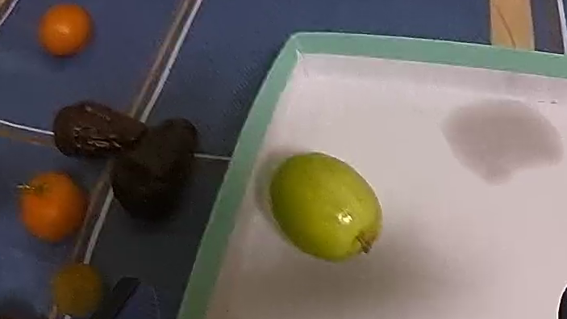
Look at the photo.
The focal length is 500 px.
Which horizontal direction does the smaller orange at x=64, y=27 take toward the green fruit at x=323, y=206 in this image, right or left?
(1) right (2) left
(1)
With the gripper camera view in mind, would the green fruit at x=323, y=206 be narrower than 4.1 inches?
(1) No (2) Yes
(2)
In the frame, which way do you look from the green fruit at x=323, y=206 to find the smaller orange at x=64, y=27: down or up?
(1) down (2) up
(2)
Looking at the green fruit at x=323, y=206, would the smaller orange at x=64, y=27 have to come closer to the camera or go farther from it to end up there?
(1) closer (2) farther
(1)
